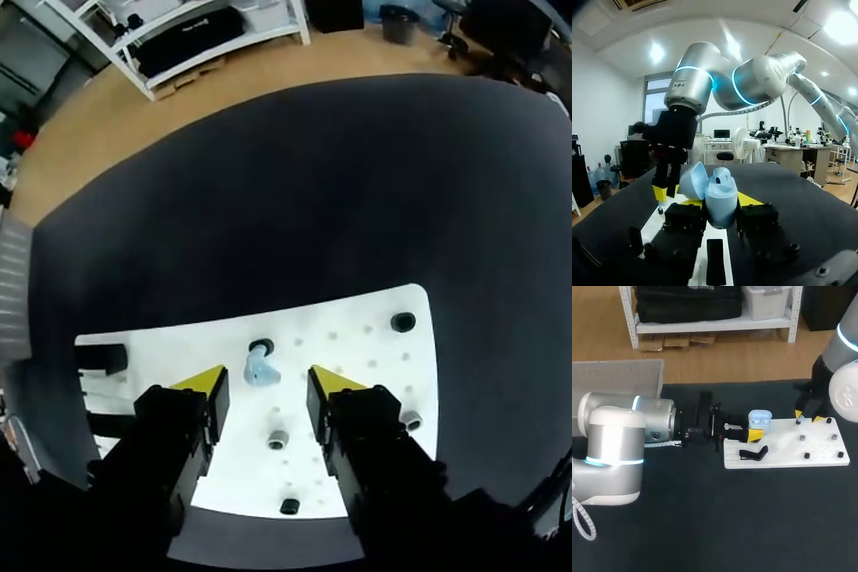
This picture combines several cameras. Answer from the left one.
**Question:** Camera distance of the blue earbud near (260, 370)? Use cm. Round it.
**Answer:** 11 centimetres

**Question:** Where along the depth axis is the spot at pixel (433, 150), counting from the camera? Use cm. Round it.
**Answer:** 14 centimetres

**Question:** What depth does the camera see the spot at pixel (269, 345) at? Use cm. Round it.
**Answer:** 14 centimetres

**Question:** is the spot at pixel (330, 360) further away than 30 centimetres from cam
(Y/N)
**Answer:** N

